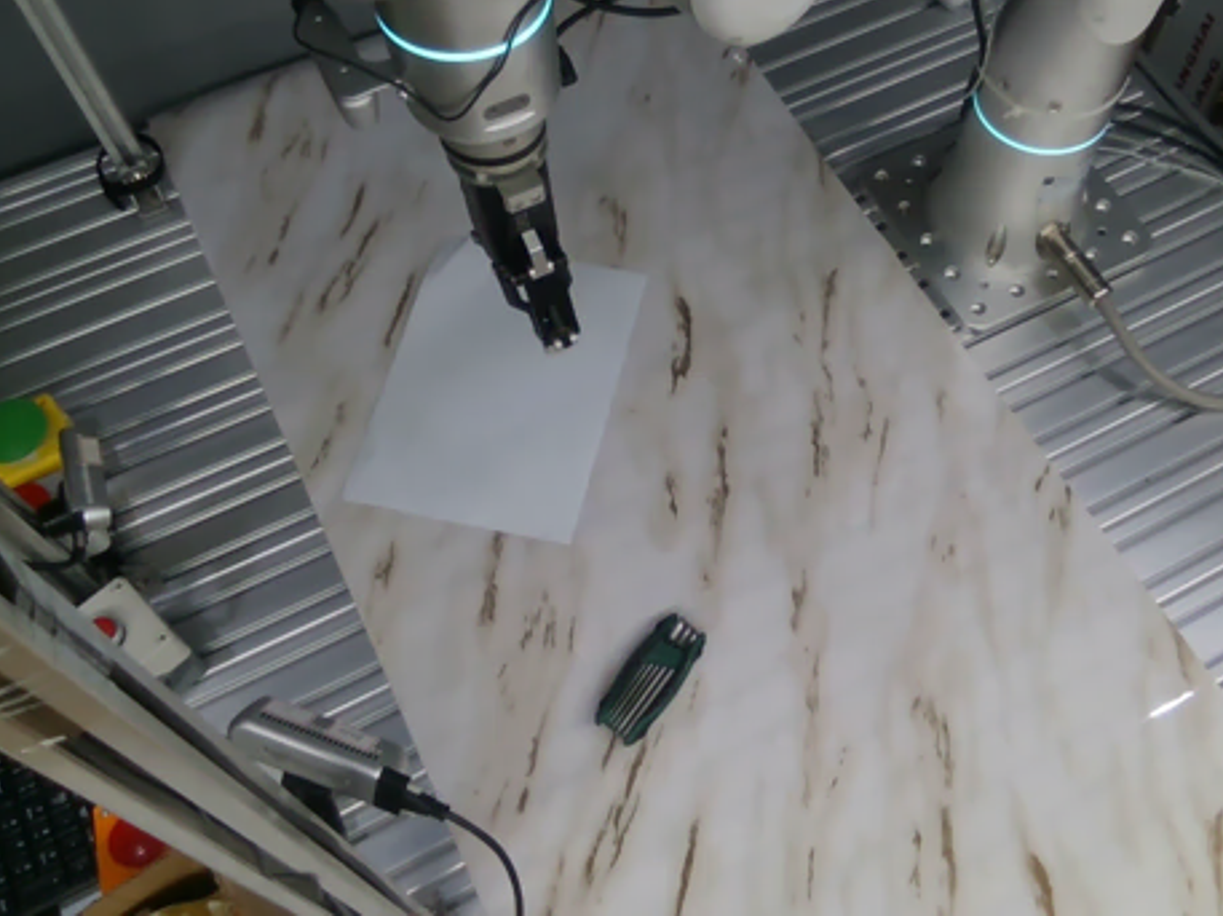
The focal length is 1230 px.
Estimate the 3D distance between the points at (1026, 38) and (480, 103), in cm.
49.4
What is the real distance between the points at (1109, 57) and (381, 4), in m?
0.595
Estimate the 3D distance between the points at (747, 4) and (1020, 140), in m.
0.513
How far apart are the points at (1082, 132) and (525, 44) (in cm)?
56.4
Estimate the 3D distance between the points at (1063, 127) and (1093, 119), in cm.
2.8
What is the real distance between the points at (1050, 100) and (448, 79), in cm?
54.5
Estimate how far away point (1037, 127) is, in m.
1.061
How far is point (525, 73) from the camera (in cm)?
71.7
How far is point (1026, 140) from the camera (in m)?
1.078
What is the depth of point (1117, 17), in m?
0.947
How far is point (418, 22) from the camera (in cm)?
66.4
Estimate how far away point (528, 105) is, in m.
0.739
